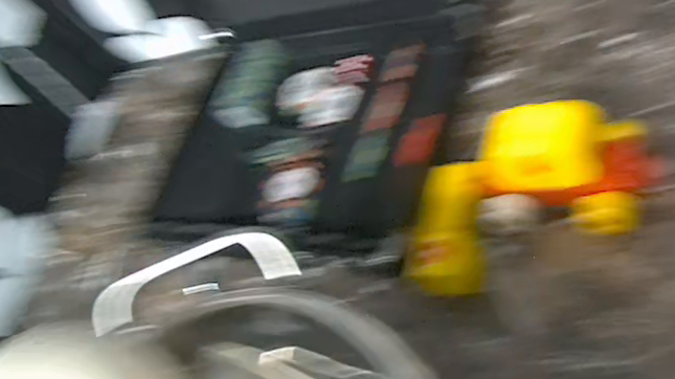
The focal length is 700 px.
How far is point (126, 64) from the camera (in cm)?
90.1
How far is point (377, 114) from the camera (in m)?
0.550
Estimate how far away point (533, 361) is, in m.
0.413
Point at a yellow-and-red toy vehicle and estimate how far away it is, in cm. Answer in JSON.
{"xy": [563, 159], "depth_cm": 40.5}
